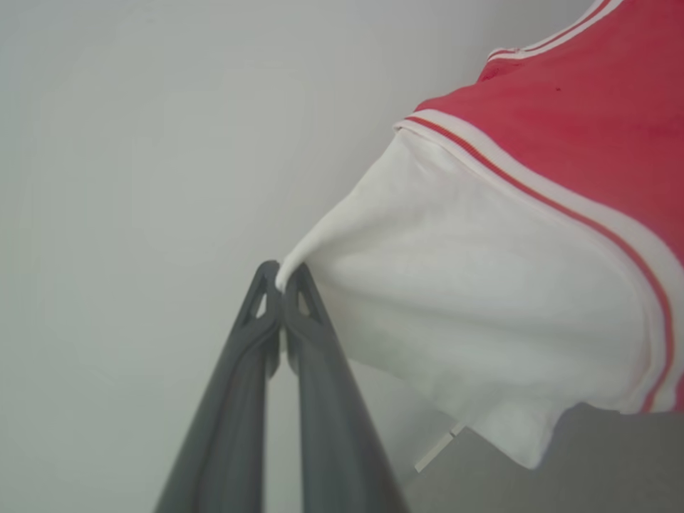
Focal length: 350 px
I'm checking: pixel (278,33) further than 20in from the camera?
No.
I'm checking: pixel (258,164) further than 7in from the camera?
Yes.
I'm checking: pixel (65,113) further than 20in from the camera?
No.
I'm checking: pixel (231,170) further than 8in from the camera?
Yes.
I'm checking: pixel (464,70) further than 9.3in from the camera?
Yes.
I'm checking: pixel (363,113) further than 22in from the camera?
No.
